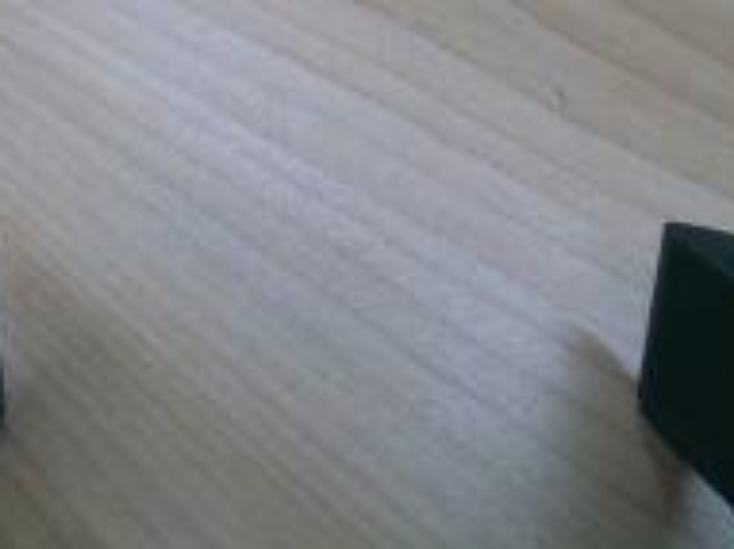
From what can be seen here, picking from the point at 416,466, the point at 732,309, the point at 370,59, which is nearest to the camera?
the point at 732,309

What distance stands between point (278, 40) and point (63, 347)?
5.8 cm

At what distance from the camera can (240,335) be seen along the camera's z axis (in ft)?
0.350

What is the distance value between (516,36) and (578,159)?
0.077 ft

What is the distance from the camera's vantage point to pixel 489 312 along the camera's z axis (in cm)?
11.3

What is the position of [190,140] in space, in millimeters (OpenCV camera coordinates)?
(-26, -19, 118)

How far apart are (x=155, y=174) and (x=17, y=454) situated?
0.137ft

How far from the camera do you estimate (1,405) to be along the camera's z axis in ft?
0.320

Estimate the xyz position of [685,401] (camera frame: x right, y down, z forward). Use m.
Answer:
(0.031, 0.012, 0.090)

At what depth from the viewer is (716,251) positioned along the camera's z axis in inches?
3.39

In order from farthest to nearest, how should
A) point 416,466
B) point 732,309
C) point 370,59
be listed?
point 370,59, point 416,466, point 732,309

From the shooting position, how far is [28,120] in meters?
0.116

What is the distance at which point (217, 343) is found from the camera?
106 mm

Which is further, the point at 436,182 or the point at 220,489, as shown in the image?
the point at 436,182

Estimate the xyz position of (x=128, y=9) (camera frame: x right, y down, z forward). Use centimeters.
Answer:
(-3.8, -4.2, 12.6)

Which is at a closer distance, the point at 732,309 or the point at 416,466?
the point at 732,309

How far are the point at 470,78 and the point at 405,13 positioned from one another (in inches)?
0.61

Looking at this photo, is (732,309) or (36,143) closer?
(732,309)

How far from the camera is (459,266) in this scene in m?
0.115

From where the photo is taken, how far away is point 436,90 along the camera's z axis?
0.415ft

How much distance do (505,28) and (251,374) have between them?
0.069 metres

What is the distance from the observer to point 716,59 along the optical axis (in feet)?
0.444
